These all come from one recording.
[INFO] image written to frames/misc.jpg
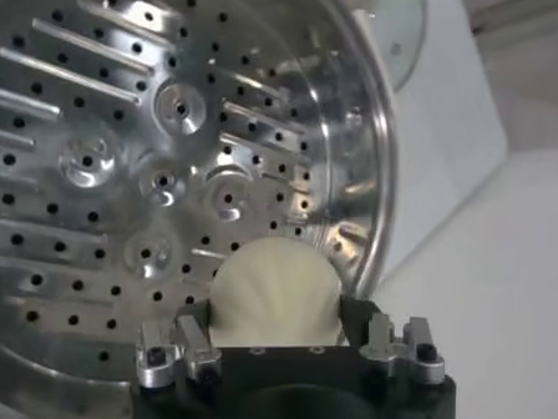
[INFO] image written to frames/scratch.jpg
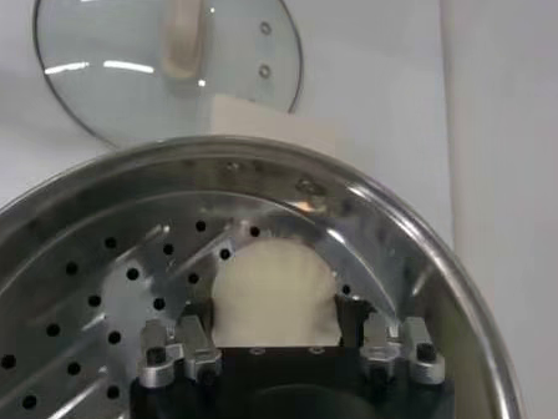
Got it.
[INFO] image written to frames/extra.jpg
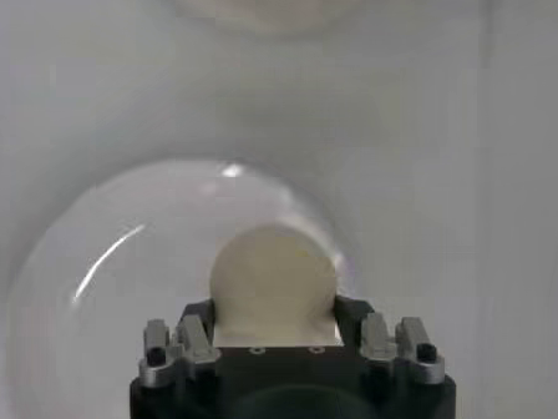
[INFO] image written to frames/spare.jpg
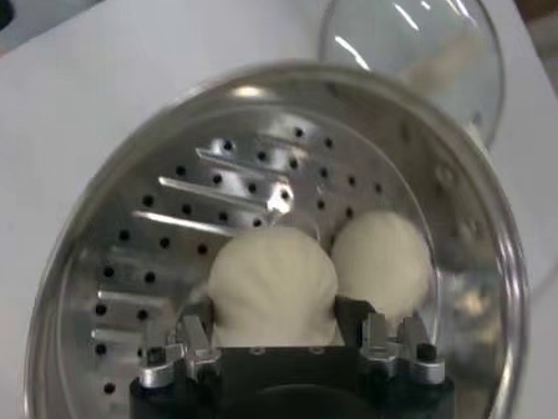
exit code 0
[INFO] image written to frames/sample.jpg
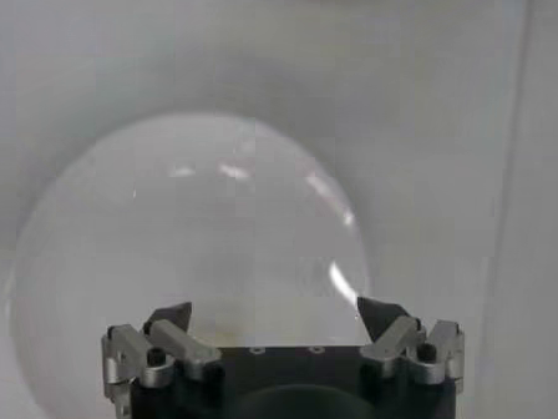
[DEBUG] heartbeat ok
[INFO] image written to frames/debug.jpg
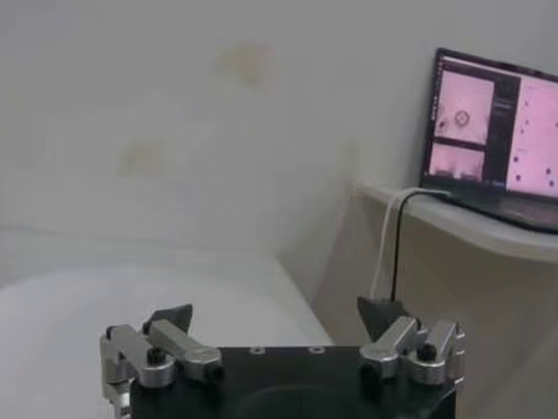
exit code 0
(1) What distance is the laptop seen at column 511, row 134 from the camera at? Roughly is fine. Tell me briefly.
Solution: Looks like 31 inches.
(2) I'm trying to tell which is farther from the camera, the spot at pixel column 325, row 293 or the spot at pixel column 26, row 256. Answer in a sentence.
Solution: I think the spot at pixel column 325, row 293.
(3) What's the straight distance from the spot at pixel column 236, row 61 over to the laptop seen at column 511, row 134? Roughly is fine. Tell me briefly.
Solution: Somewhere around 21 inches.
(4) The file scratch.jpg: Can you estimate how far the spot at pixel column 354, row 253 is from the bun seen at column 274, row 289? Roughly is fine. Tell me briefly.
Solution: Roughly 3 inches in a straight line.
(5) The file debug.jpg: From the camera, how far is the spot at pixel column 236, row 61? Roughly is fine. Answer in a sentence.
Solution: I'd estimate 26 inches.
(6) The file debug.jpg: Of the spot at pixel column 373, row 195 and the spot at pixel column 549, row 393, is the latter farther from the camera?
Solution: yep
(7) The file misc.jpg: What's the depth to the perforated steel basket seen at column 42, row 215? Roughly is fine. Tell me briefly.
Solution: 10 inches.
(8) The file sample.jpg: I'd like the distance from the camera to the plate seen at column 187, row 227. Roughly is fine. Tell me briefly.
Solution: 14 inches.
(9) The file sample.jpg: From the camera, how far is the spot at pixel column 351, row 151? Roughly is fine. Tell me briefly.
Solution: Around 17 inches.
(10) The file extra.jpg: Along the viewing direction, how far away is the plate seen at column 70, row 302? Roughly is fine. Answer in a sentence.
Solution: It's roughly 13 inches from the lens.
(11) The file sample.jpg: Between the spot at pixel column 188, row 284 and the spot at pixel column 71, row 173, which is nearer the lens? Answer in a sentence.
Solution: That would be the spot at pixel column 71, row 173.
